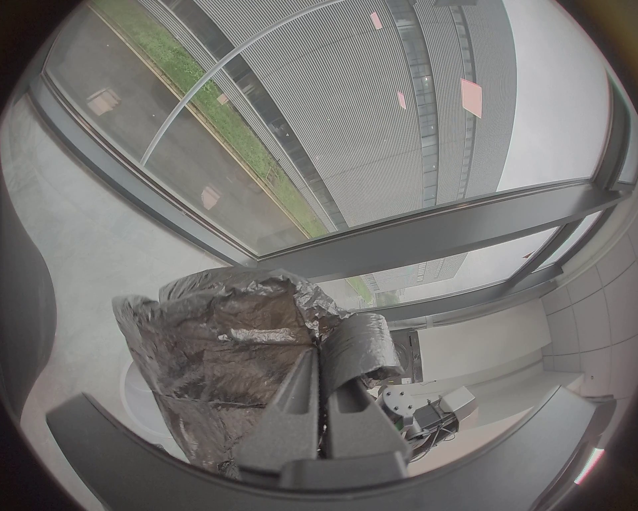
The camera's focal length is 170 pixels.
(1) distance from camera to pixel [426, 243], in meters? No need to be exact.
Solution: 0.52m
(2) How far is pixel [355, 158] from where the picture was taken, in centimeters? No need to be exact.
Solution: 42cm
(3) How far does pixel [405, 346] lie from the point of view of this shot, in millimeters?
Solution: 1786mm
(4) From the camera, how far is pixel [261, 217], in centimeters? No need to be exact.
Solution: 62cm
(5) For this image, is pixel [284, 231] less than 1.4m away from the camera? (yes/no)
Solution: yes
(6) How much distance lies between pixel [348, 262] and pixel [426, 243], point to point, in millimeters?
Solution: 280mm
